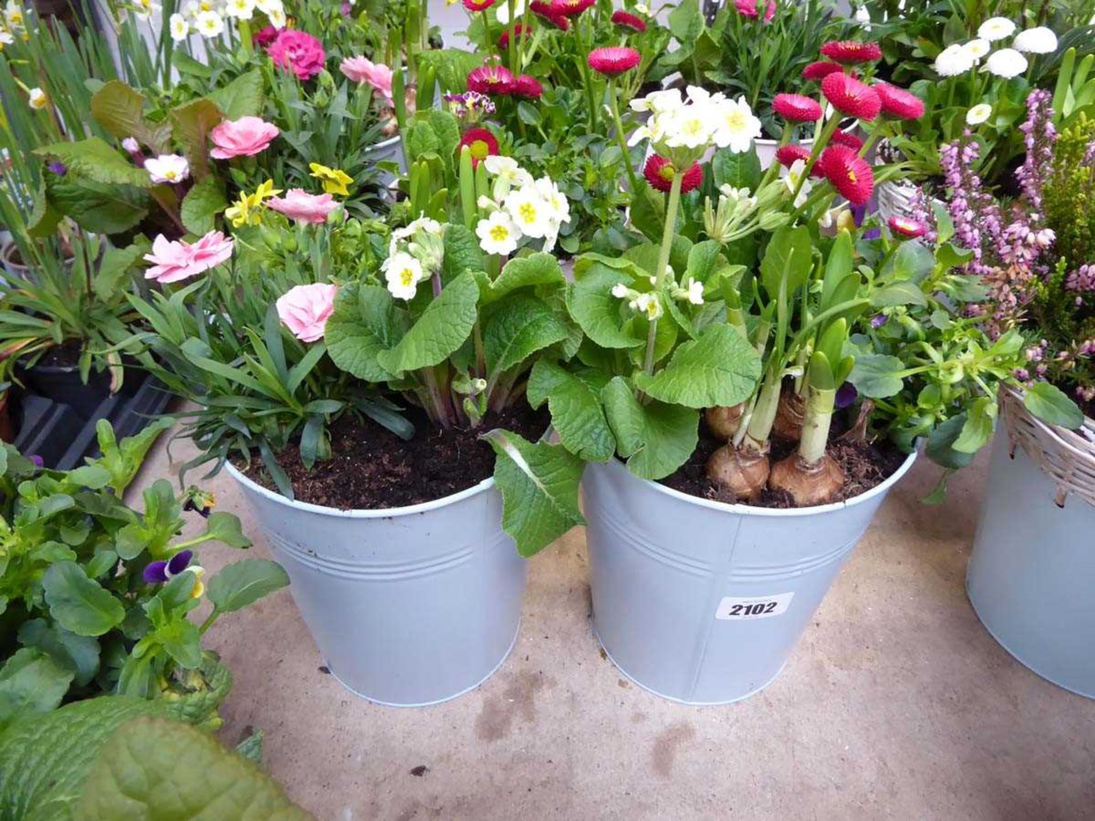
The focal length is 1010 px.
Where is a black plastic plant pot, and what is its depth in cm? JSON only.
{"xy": [68, 386], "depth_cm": 105.7}
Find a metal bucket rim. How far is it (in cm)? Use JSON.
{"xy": [778, 510], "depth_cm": 65.5}
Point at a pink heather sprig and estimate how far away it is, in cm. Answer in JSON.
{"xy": [1037, 146], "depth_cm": 77.7}
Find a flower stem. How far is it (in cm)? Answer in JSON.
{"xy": [664, 263], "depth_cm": 64.0}
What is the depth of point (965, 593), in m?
0.92
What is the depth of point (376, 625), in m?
0.75
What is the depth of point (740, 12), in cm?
114.2
